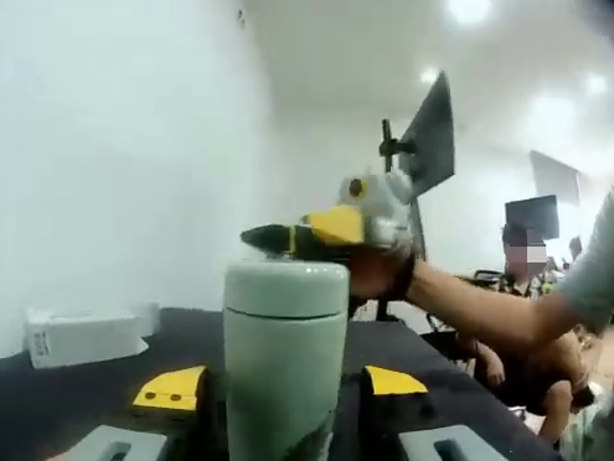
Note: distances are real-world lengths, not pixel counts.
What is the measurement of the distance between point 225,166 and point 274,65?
4.529 feet

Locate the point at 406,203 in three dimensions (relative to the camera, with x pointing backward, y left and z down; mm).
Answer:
(-297, -119, -33)

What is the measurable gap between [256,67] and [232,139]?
0.81 meters

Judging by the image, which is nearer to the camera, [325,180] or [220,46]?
[220,46]

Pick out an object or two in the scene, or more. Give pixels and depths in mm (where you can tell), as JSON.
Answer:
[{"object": "upright pale green cup", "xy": [284, 384], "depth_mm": 92}, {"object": "dark table", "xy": [10, 409]}, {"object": "white box", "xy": [80, 335], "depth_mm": 229}]

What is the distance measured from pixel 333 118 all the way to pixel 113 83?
2384 millimetres

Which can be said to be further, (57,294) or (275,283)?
(57,294)

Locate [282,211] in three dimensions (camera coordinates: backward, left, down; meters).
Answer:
(-2.463, 0.232, -0.182)

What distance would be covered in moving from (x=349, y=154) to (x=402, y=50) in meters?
1.17

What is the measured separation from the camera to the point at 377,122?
8.221 ft

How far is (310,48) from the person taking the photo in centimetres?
175.0

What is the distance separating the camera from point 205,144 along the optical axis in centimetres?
94.2

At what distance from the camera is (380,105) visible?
2.47 meters

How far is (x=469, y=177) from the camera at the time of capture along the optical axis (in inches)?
97.44

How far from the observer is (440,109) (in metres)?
0.67

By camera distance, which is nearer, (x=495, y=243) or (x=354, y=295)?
(x=354, y=295)

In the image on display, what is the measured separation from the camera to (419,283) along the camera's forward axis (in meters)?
0.29

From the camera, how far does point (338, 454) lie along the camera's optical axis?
16.2cm
